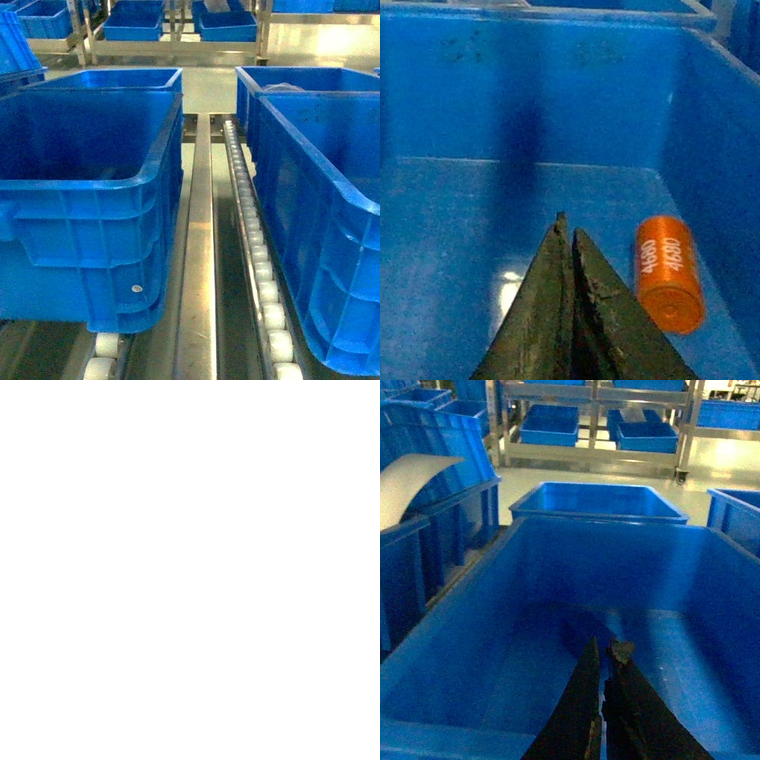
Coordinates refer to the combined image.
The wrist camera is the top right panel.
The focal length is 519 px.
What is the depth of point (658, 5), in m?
0.689
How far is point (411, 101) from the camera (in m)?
0.527
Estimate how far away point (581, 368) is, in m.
0.076
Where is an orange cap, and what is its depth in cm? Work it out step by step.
Position in the image: (670, 273)
Opposite edges: (655, 217), (676, 334)
Apparent span = sqrt((676 - 655)^2 + (334 - 217)^2) = 119 px
Actual span: about 8.5 cm
Distance from the camera = focal length * actual span / apparent span = 519 * 8.5 / 119 = 37.1 cm
